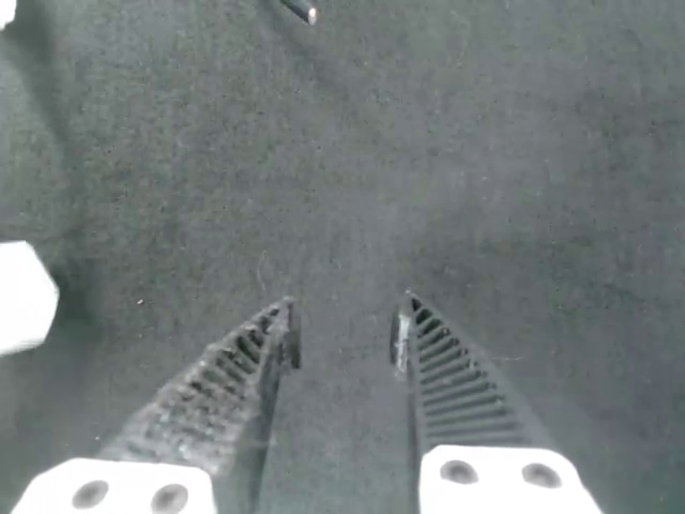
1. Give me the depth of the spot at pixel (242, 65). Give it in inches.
about 8.0in
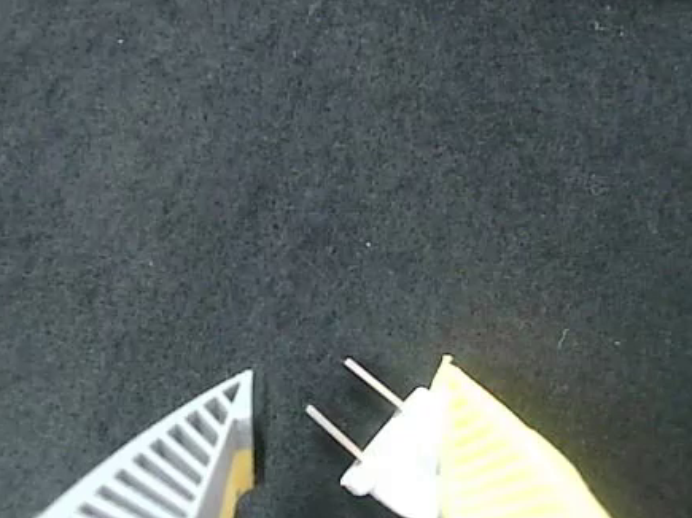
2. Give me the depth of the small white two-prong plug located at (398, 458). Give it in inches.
about 5.4in
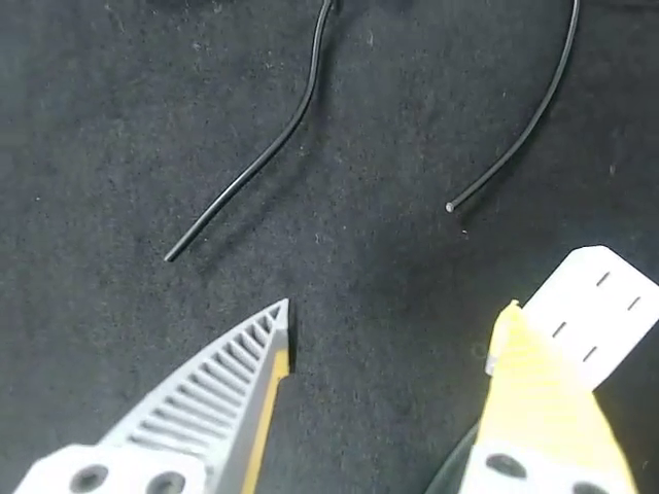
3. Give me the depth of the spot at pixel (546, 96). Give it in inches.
about 7.1in
